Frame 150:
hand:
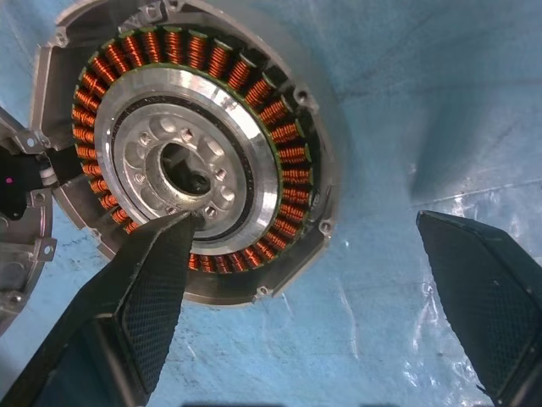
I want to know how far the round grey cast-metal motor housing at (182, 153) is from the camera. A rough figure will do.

roughly 0.10 metres

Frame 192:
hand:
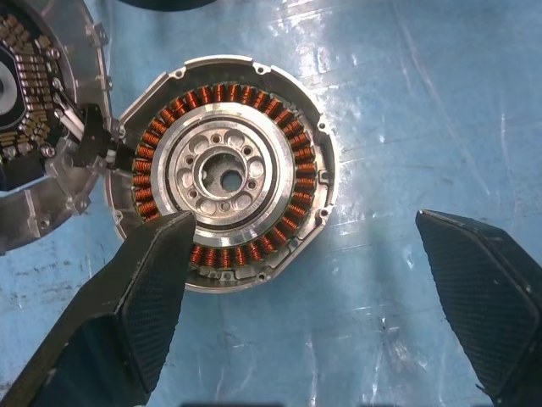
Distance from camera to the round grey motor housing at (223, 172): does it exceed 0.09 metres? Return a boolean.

true

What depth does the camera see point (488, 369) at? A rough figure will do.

roughly 0.07 metres

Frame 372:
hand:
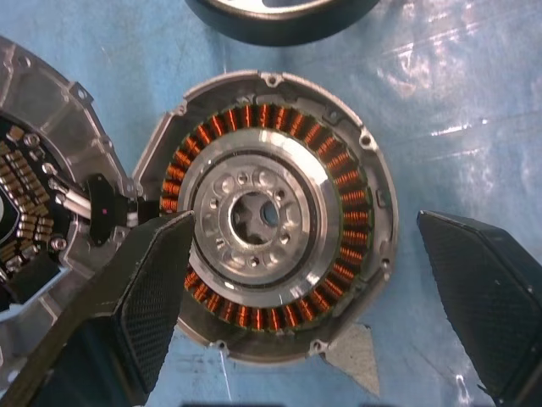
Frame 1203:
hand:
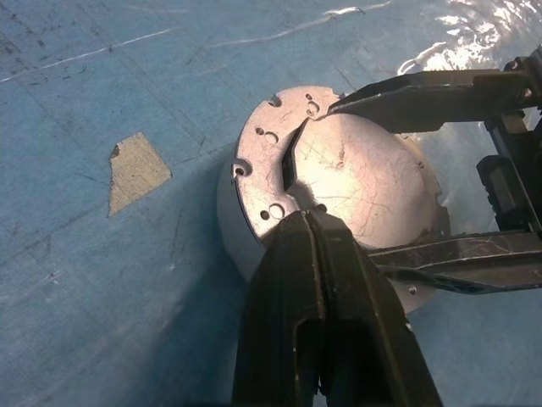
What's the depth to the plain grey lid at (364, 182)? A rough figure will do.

roughly 0.12 metres

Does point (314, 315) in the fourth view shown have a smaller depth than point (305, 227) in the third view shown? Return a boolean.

true

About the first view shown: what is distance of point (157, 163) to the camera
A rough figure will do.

roughly 0.10 metres

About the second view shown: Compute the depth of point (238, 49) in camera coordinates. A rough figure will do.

roughly 0.17 metres

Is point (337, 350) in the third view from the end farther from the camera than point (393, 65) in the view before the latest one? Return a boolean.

true

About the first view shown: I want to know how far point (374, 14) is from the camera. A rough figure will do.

roughly 0.09 metres

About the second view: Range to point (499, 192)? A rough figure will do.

roughly 0.16 metres

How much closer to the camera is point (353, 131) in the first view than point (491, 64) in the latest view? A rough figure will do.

0.23 metres

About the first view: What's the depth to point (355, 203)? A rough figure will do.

roughly 0.12 metres

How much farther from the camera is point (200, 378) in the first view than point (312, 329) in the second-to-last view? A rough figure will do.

0.10 metres

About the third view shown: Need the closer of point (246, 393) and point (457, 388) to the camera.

point (457, 388)

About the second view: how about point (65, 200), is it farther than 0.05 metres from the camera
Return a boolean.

true

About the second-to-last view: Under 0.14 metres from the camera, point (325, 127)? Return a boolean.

true

